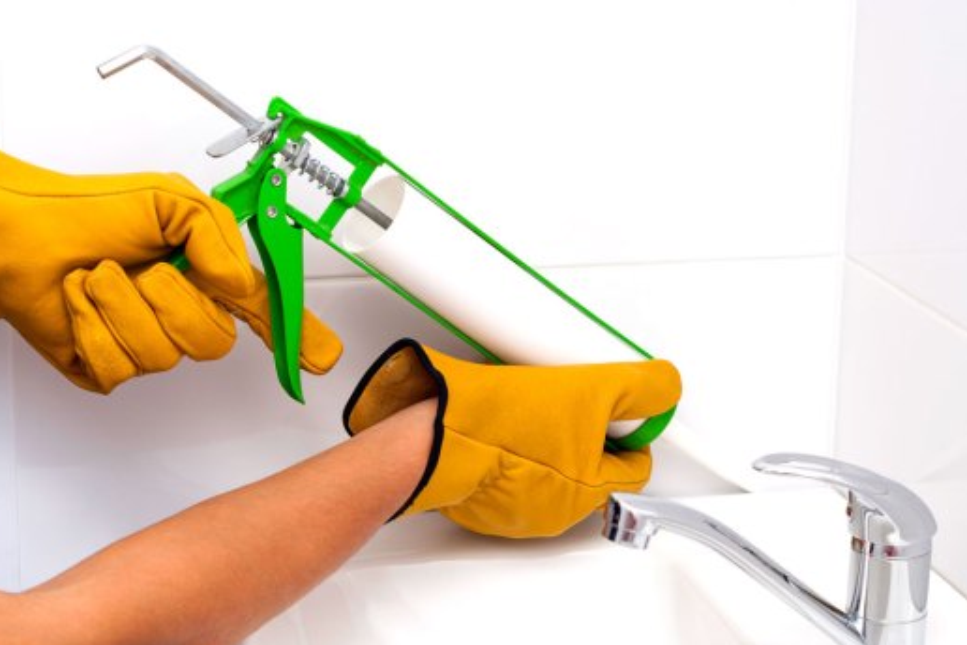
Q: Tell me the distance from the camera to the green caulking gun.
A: 1.5m
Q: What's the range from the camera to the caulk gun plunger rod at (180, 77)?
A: 1.5m
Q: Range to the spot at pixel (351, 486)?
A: 1.5m
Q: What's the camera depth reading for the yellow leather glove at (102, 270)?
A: 1.4m
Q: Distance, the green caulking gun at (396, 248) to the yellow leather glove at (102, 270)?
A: 0.2m
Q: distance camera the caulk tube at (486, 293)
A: 1.5m
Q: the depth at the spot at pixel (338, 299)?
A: 1.6m
